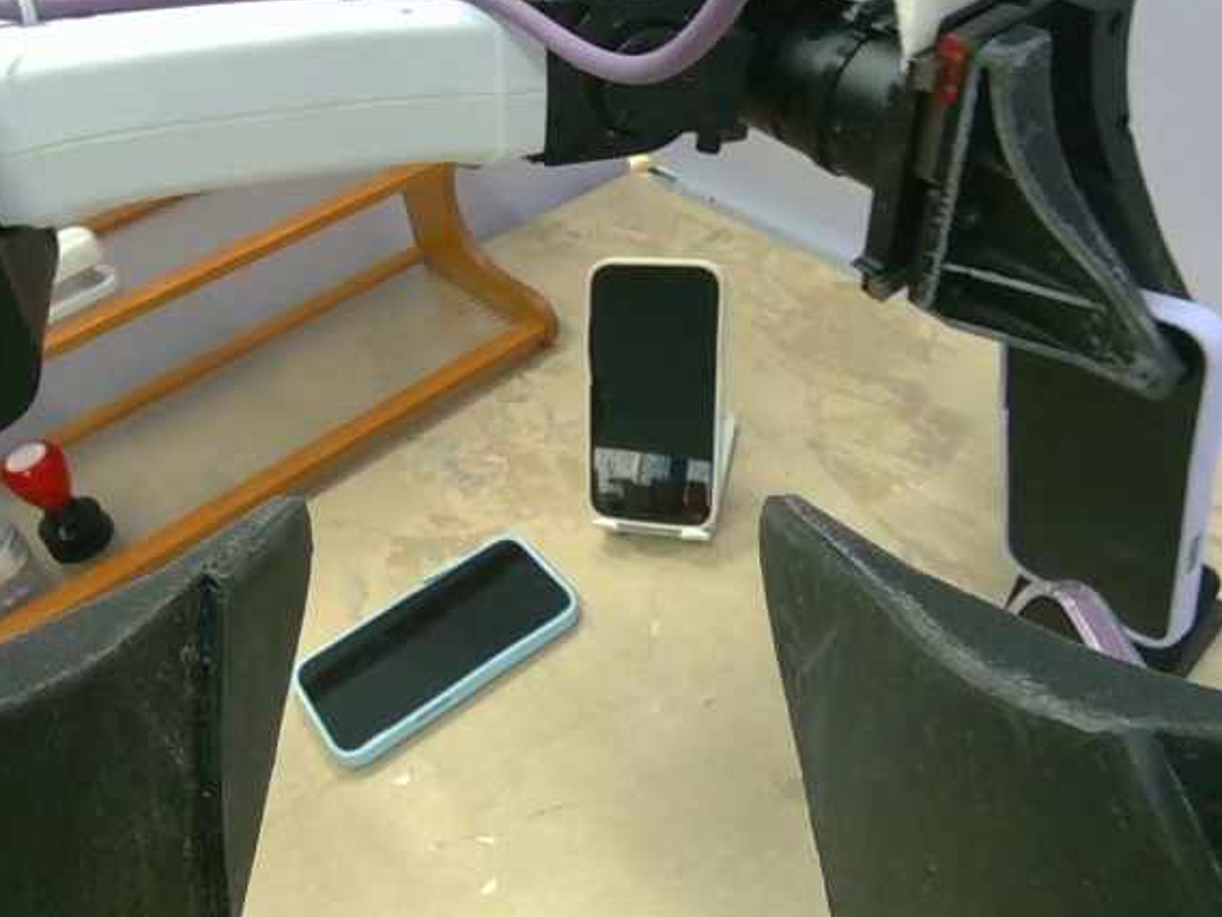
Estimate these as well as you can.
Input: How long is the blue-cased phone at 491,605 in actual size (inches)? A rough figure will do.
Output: Along its longest axis, the blue-cased phone at 491,605 measures 6 inches.
